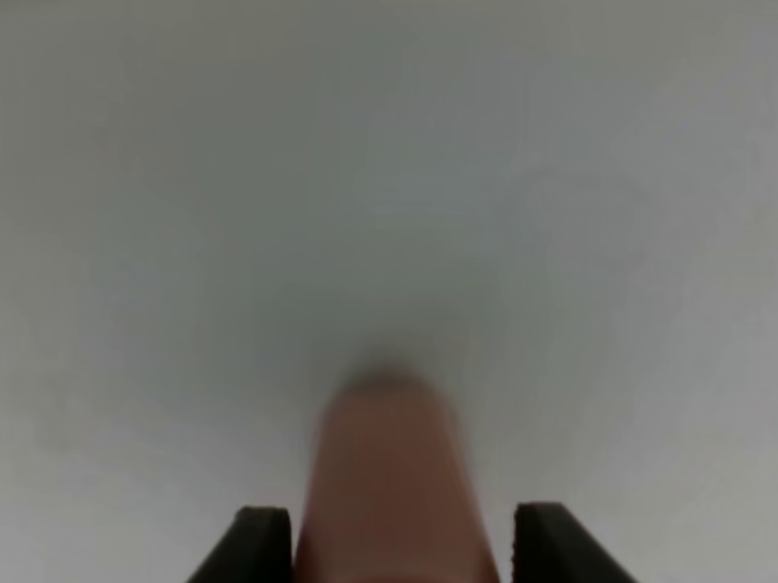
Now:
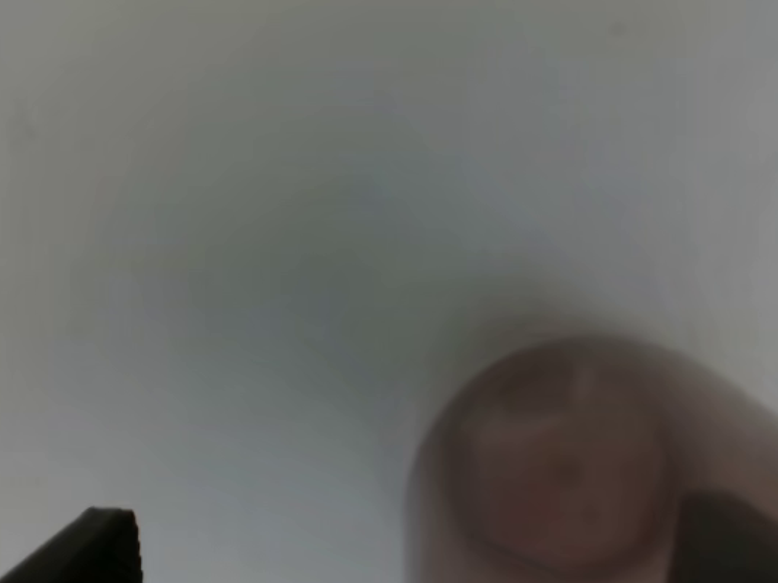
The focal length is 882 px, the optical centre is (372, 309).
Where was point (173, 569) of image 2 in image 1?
out of view
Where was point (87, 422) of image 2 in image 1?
out of view
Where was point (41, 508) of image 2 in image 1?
out of view
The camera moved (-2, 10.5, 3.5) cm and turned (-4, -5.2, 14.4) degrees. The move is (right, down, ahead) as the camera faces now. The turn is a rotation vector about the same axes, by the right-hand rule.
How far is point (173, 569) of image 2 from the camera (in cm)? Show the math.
Match in image 1: out of view, so can't triangulate
Depth ≈ 17.0 cm
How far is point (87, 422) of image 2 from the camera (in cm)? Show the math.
Match in image 1: out of view, so can't triangulate
Depth ≈ 16.4 cm
